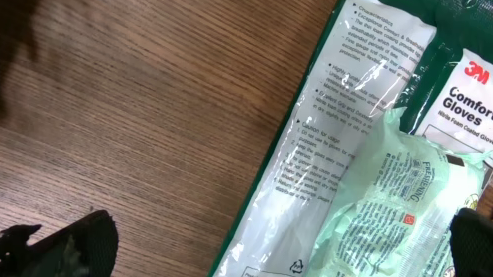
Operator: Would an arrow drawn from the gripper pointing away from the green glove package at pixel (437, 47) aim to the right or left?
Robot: left
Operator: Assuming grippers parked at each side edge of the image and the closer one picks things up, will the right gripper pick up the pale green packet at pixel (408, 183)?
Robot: yes
